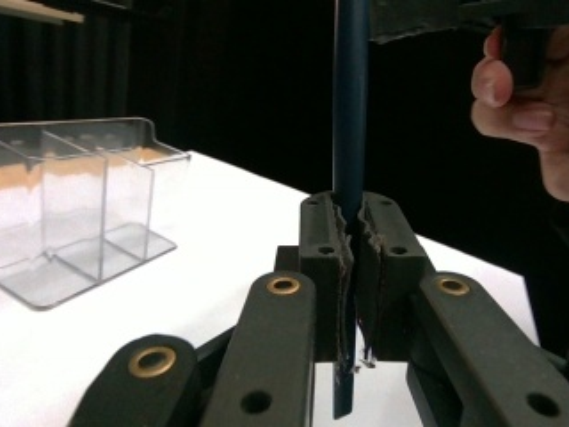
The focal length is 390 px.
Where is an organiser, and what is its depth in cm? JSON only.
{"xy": [80, 180], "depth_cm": 23.1}
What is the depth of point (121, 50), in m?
2.35
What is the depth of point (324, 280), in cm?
7.0
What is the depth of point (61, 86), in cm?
211.4
